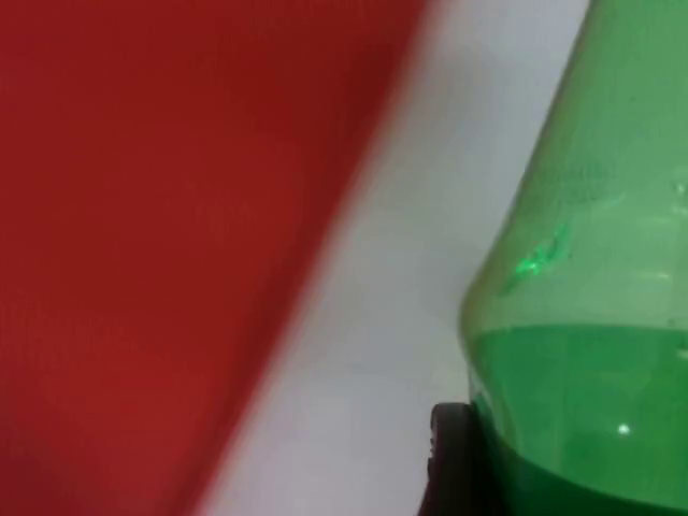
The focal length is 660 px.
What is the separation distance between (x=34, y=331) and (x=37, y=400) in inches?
1.11

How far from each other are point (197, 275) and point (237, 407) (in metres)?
0.051

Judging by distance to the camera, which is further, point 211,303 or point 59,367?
point 59,367

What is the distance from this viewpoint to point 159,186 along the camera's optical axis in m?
0.242

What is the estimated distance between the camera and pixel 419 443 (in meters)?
0.228

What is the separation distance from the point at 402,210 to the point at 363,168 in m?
0.019

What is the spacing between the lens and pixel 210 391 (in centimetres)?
24.5

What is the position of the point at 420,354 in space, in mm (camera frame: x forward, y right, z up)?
(225, 25, -29)

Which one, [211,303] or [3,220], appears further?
[3,220]

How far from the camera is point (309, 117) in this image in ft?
0.730

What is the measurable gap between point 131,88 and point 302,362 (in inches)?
4.59

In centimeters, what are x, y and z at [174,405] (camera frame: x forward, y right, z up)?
(25.0, -6.6, -5.1)

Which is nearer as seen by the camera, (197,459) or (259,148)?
(259,148)

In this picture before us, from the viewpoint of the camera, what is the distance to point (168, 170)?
0.240 metres

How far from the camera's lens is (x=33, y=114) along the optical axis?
253 millimetres

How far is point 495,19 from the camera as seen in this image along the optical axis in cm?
20.6

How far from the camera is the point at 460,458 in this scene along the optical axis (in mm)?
95

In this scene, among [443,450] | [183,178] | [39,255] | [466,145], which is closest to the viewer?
[443,450]

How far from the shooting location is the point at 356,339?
0.231 metres

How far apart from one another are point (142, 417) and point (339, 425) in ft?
0.256

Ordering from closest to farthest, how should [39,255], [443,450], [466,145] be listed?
1. [443,450]
2. [466,145]
3. [39,255]

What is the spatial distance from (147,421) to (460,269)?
5.24 inches

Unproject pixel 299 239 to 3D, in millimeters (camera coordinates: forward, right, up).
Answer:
(229, -17, 11)
